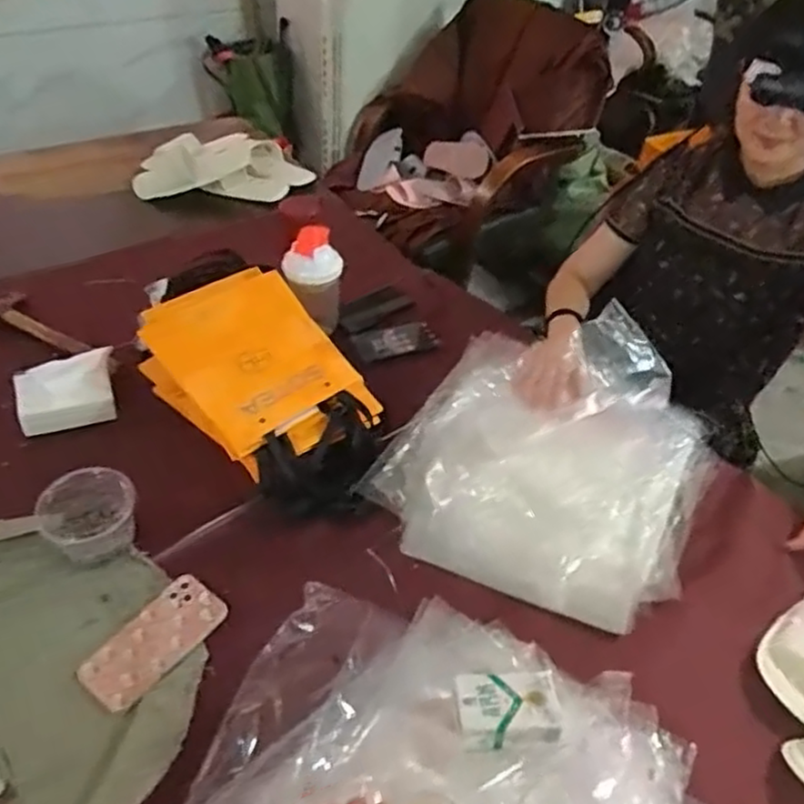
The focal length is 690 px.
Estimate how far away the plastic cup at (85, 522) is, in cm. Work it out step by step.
Edge pixels: (34, 515), (134, 515)
Physical size across the line of sight ≈ 12.8 cm
Size in the image = 134 - 34 = 100 px
Depth = focal length · physical size / size in the image = 690 · 12.8 / 100 = 88.3 cm
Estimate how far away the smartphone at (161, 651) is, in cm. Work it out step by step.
Edge pixels: (92, 696), (209, 589)
Physical size across the line of sight ≈ 18.7 cm
Size in the image = √((209 - 92)² + (696 - 589)²) = 159 px
Depth = focal length · physical size / size in the image = 690 · 18.7 / 159 = 81.2 cm
